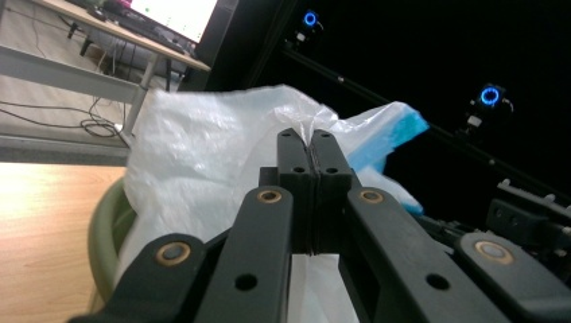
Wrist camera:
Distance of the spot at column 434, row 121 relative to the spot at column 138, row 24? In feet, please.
Roughly 5.2 feet
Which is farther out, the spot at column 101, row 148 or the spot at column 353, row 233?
The spot at column 101, row 148
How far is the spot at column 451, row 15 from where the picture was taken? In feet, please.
Roughly 3.8 feet
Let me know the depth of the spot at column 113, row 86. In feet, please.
Roughly 5.9 feet
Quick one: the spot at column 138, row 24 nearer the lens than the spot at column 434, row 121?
Nope
